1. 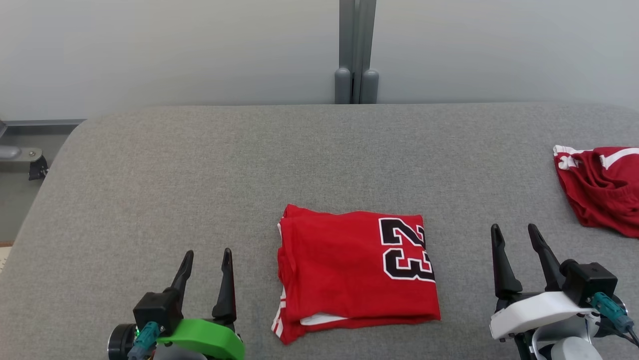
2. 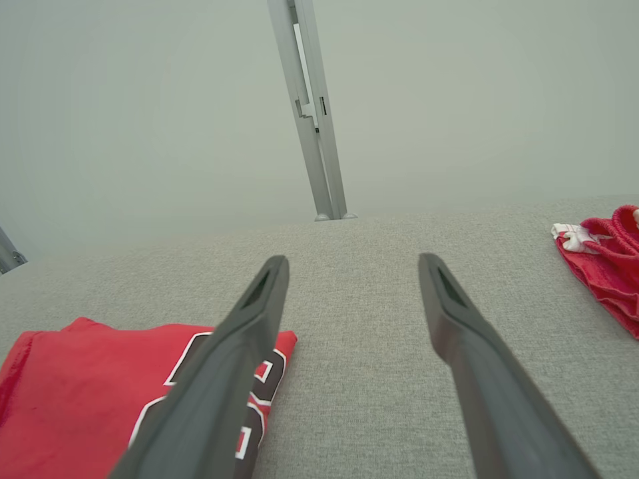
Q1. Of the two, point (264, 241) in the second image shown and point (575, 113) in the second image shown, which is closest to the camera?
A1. I'd say point (264, 241) in the second image shown.

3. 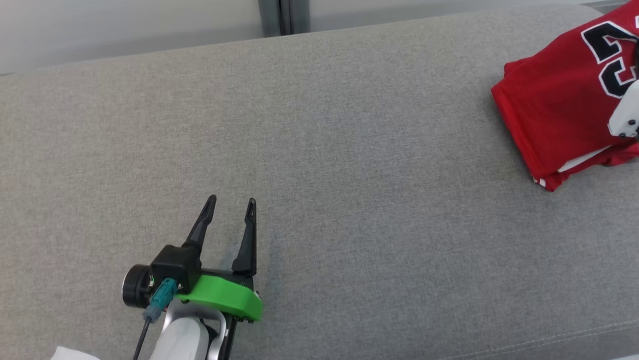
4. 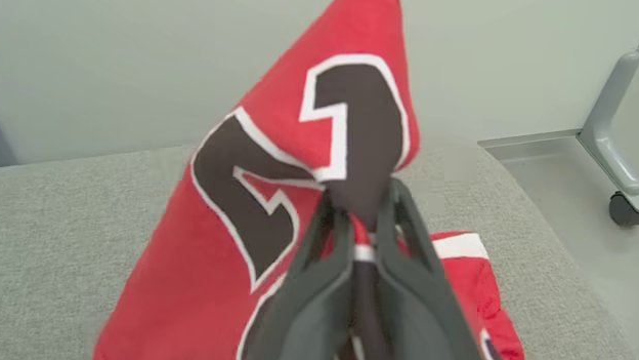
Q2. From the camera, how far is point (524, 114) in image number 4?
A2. It's 83.0 cm away.

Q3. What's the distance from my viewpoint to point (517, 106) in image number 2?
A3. Approximately 60.1 cm.

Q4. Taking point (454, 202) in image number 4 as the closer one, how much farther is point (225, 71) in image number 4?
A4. by 26.8 cm

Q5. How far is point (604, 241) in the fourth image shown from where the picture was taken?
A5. 85.2 cm from the camera.

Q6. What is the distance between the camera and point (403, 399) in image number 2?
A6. Somewhere near 20.8 cm.

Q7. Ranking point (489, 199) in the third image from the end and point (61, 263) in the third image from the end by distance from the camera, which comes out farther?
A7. Point (489, 199) in the third image from the end, I'd say.

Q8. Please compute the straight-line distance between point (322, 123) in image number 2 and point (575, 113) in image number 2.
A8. About 49.3 cm, straight-line.

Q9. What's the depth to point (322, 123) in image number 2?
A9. 68.9 cm or so.

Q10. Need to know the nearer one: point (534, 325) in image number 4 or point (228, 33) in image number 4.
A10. Point (534, 325) in image number 4 is nearer.

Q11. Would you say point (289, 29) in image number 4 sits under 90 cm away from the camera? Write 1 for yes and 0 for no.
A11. 1

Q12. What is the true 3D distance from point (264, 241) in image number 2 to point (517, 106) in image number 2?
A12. Approximately 54.5 cm.

